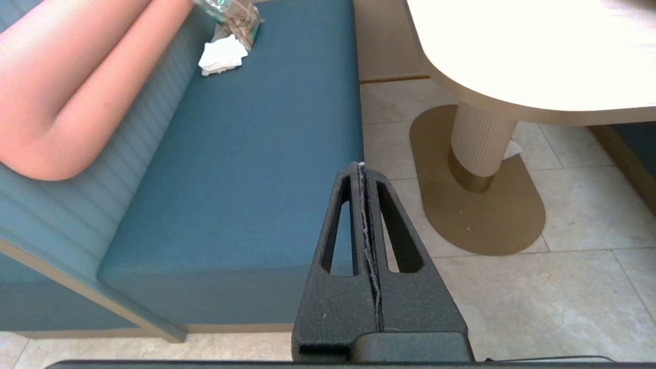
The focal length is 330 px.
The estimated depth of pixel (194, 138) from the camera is 85.5cm.
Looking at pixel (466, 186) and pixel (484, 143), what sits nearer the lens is pixel (484, 143).
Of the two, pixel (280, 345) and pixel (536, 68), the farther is pixel (280, 345).
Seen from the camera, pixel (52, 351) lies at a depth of 99.4cm.
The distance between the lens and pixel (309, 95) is 89.7cm.
